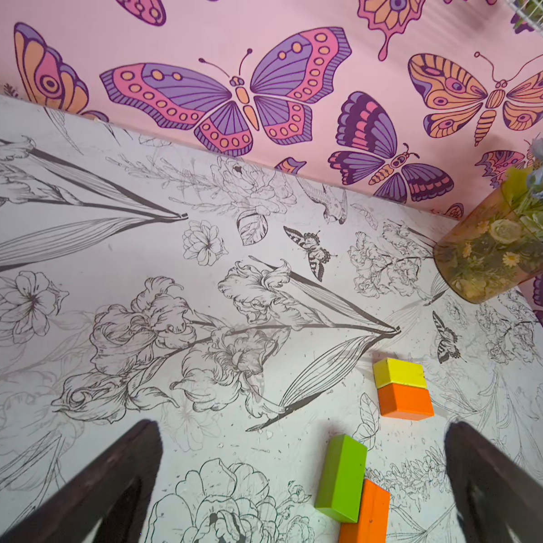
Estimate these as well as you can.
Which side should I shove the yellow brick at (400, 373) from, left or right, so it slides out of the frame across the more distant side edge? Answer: Right
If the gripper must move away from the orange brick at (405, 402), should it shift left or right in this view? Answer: Left
